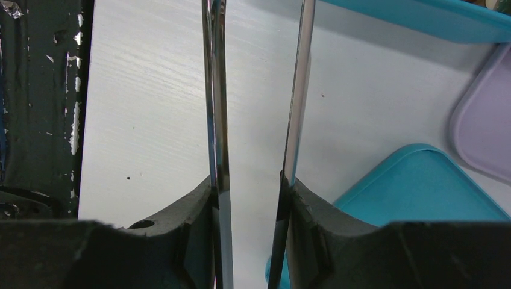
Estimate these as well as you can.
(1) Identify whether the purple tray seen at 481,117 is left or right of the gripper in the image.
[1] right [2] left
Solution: 1
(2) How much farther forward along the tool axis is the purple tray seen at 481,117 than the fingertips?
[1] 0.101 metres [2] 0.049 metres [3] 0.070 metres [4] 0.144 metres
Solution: 2
